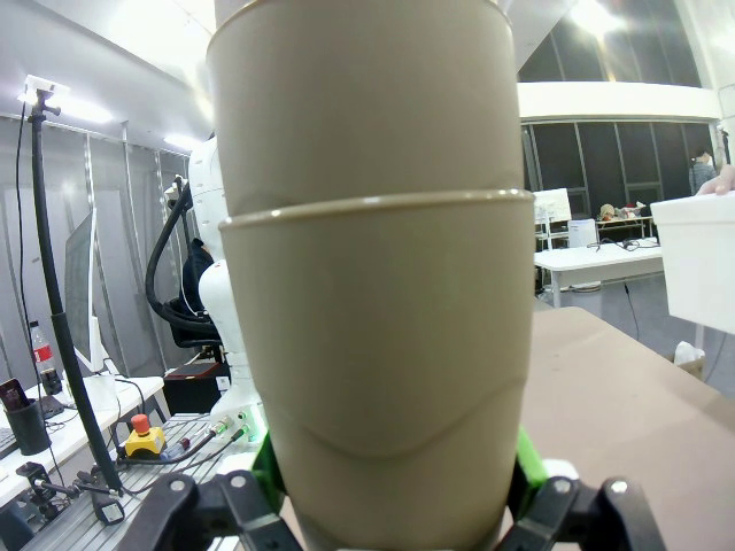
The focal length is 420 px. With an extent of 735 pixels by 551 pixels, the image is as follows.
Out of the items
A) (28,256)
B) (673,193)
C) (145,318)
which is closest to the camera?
(28,256)

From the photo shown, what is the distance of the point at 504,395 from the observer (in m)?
0.081

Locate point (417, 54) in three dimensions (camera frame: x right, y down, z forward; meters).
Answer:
(0.009, -0.040, 0.061)

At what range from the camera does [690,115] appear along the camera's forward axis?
4707 millimetres

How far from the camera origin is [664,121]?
195.27 inches

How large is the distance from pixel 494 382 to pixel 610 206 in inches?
256.87

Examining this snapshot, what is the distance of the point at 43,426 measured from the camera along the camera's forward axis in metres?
0.635

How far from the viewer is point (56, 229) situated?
3.087 metres

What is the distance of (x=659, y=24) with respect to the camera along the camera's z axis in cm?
424.1

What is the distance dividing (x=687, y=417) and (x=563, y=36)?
622.9cm

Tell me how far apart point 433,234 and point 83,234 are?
1122 millimetres

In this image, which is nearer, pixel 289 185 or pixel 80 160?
pixel 289 185

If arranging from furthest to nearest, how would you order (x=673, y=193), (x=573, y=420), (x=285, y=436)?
(x=673, y=193) → (x=573, y=420) → (x=285, y=436)

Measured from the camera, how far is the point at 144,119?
384.5cm

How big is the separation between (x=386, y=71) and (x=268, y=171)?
27 millimetres

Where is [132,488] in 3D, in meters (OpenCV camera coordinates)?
(-0.473, 0.403, 0.671)

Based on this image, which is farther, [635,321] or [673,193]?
[673,193]

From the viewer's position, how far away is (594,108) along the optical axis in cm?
500.2

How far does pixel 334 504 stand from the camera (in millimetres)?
85

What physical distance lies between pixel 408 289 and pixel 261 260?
1.06 inches

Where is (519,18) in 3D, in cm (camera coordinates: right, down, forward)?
(125.3, -220.6, 266.1)

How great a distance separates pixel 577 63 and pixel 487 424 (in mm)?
6447

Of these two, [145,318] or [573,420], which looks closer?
[573,420]
